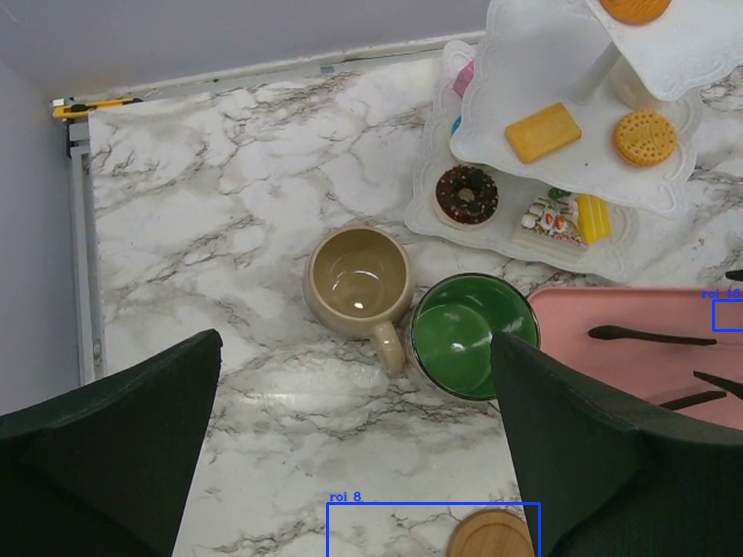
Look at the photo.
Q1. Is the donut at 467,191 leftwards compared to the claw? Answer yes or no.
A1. no

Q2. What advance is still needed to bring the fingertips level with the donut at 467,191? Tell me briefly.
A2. Roughly 11.9 inches ahead of the tips.

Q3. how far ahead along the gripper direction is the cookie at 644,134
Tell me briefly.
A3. About 9.9 inches, forward only.

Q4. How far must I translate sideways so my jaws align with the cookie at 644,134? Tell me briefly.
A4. Close to 9.0 inches to the right.

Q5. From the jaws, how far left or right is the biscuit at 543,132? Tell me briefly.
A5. Maybe 5.7 inches to the right.

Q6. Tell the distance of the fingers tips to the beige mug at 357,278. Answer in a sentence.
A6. It's 12.2 inches.

